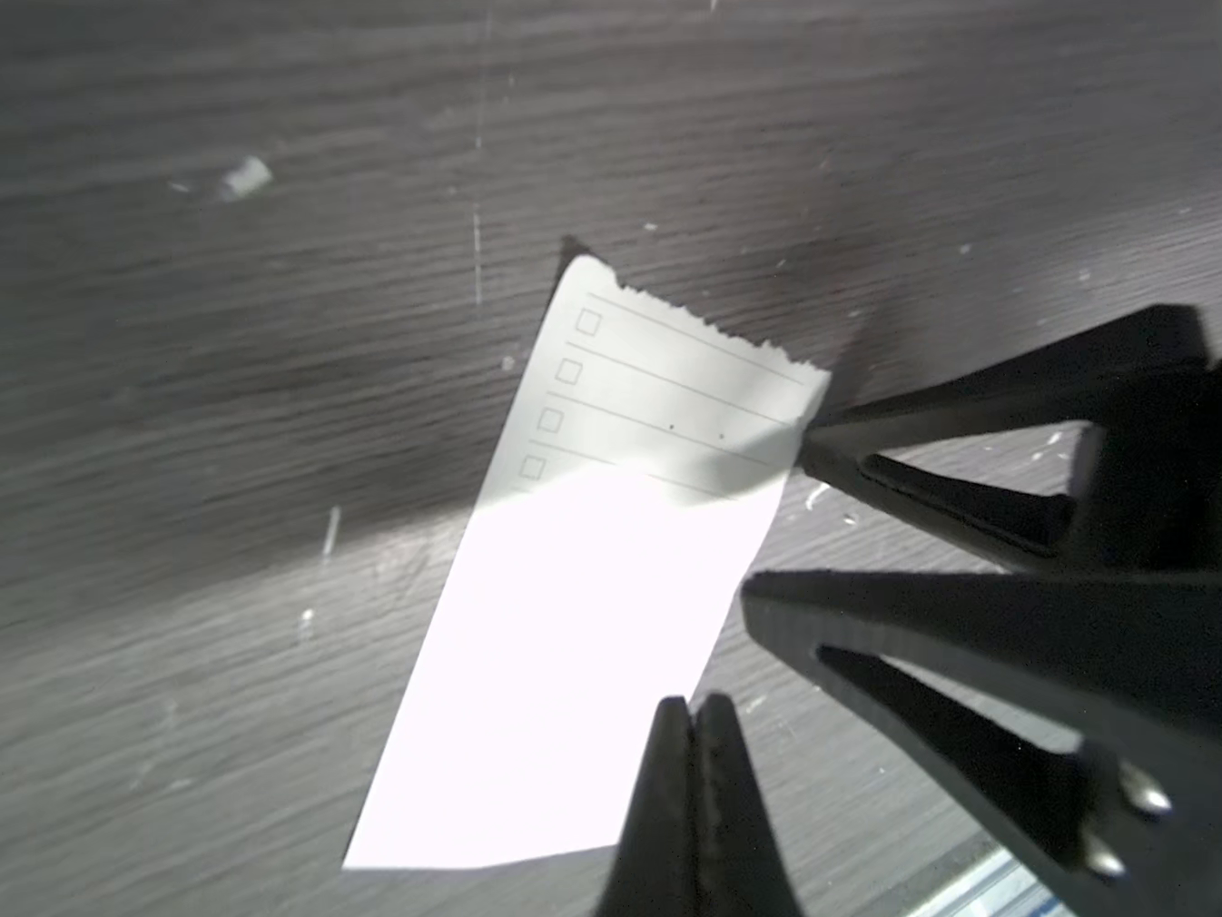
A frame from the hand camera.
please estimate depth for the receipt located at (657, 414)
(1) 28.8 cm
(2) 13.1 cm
(2) 13.1 cm
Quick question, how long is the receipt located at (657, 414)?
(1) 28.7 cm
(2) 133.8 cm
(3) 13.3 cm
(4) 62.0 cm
(3) 13.3 cm
